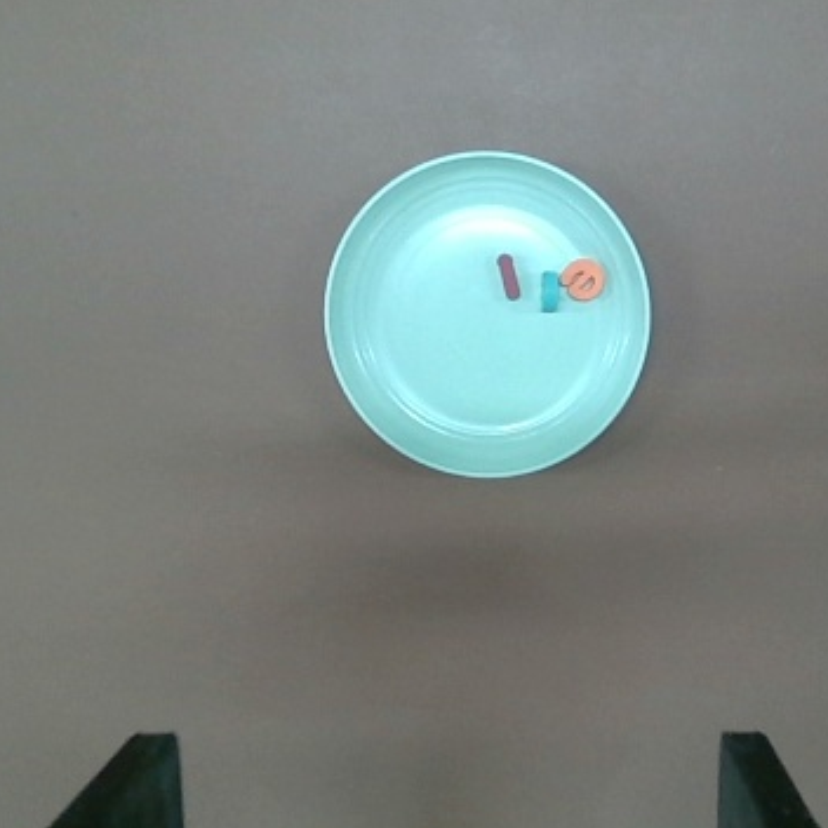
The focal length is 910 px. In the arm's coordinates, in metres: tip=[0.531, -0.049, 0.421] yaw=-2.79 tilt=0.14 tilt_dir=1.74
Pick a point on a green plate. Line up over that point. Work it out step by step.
Green plate: pixel (485, 384)
Going straight down, the gripper lands at: (510, 357)
Gap right in the image ≈ -0.016 m
Gap up in the image ≈ -0.017 m
Image right, in the arm's axes = (cos(yaw), sin(yaw)) = (cos(-2.79), sin(-2.79)) = (-0.939, -0.344)
Image up, in the arm's axes = (-sin(yaw), cos(yaw)) = (0.344, -0.939)
Move = gap right × image right + gap up × image up = -0.016 × (-0.939, -0.344) + (-0.017) × (0.344, -0.939) = (0.009, 0.021) m
Target = tip + move = (0.531, -0.049) + (0.009, 0.021) = (0.540, -0.028) m
Distance to move = √(0.009² + 0.021²) = 0.023 m
Already lined up (within 0.02 m)? 0.023 ≥ 0.02, so no
